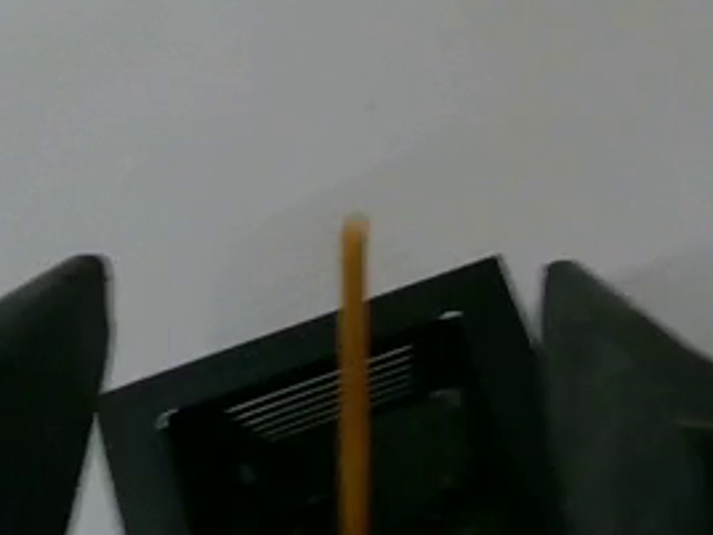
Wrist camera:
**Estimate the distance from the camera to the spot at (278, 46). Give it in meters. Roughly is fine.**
0.42 meters

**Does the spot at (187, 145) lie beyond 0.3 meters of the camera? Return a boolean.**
True

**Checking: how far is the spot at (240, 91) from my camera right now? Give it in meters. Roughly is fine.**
0.42 meters

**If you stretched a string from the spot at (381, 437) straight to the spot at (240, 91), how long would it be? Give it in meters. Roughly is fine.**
0.15 meters

